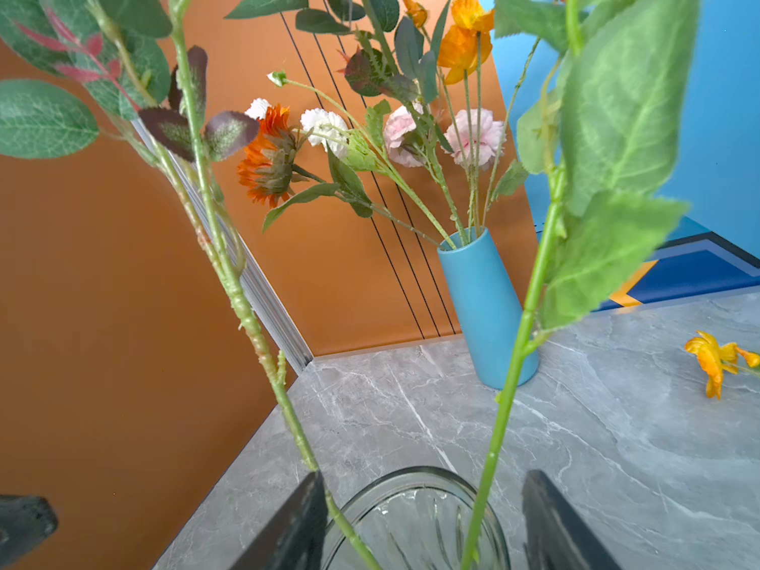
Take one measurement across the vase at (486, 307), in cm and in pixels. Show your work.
Real span ≈ 8.3 cm
Edges: (458, 317), (517, 297)
Span in the image = √((517 − 458)² + (317 − 297)²) = 62 px
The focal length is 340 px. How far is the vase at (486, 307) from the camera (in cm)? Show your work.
Distance from the camera = focal length × real span / span in the image = 340 × 8.3 / 62 = 45.5 cm
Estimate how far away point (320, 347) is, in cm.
85.0
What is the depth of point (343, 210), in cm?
64.8
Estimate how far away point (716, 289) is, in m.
0.527
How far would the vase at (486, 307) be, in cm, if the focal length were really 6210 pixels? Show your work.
Distance from the camera = focal length × real span / span in the image = 6210 × 8.3 / 62 = 831.3 cm
